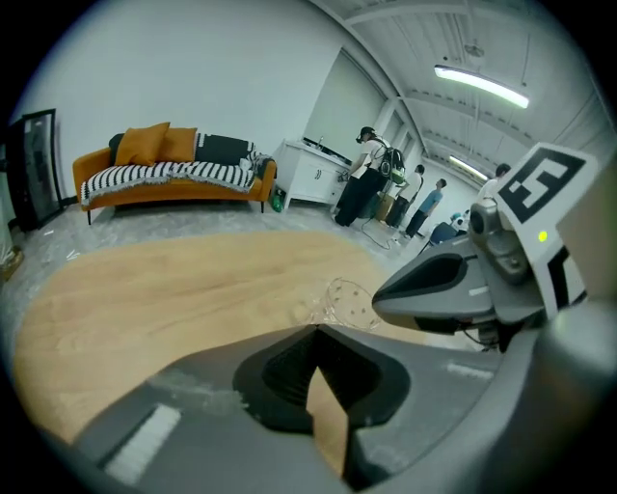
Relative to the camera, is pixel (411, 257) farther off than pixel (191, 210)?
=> yes
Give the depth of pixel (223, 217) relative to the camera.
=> 1.14 m
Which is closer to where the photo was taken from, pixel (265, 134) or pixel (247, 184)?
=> pixel (247, 184)
